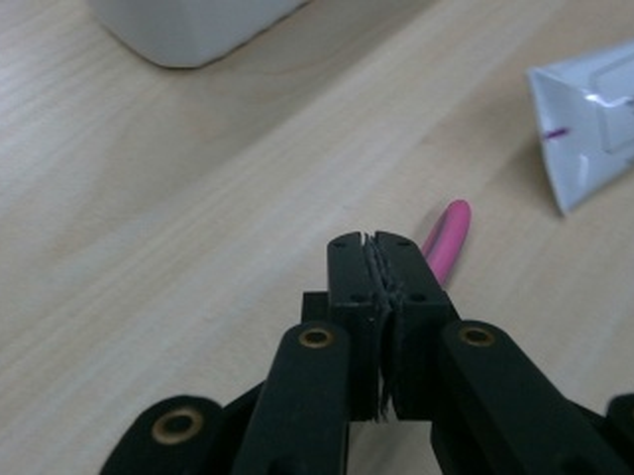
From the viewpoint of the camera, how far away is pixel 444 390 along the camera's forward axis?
7.1 centimetres

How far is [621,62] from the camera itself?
12.2 centimetres

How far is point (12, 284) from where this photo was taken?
126 millimetres

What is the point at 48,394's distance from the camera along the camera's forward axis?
113mm

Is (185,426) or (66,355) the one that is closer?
(185,426)

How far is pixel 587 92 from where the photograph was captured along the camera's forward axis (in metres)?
0.119

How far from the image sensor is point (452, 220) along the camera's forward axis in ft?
0.420

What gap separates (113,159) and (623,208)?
0.552 ft

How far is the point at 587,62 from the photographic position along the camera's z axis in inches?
4.81

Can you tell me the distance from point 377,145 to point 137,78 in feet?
0.299

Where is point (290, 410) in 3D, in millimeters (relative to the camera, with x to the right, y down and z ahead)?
(-3, 22, 56)

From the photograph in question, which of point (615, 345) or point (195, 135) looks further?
point (195, 135)

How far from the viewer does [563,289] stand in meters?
0.124

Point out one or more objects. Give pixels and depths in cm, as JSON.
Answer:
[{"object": "pink stick", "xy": [448, 242], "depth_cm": 12.2}]

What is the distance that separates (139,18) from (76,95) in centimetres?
3.8

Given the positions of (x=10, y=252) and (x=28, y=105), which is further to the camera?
(x=28, y=105)

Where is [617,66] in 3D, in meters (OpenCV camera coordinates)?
(0.088, -0.050, 0.122)

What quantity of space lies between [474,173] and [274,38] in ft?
0.306
